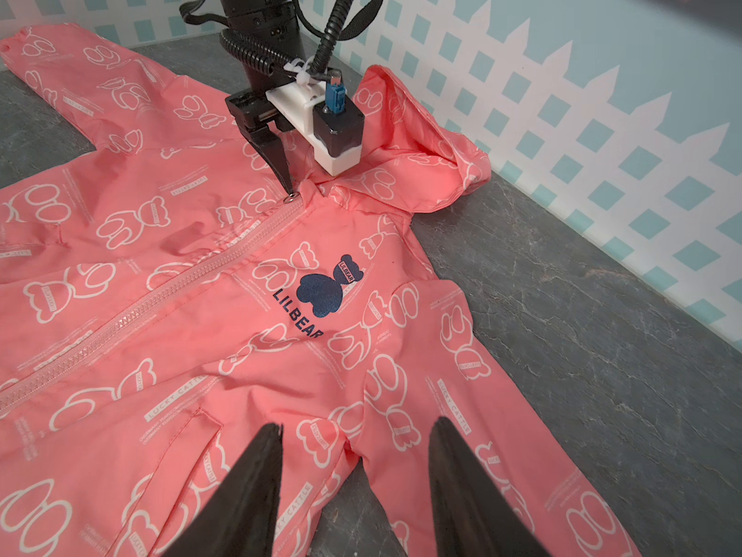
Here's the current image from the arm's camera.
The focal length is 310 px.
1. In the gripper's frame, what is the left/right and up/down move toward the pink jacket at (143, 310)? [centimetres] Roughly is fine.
Left by 18 cm; down by 6 cm.
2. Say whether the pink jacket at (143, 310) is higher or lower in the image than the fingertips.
Higher.
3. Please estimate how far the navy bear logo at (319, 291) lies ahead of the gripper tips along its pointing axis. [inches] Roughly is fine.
Approx. 8 in.
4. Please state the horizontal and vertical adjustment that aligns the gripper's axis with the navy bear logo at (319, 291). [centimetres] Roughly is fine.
Left by 3 cm; down by 7 cm.
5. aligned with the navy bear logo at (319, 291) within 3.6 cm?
No.
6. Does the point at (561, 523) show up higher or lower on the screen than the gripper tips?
Lower.
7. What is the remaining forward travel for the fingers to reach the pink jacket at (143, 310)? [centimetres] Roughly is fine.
Approx. 16 cm.
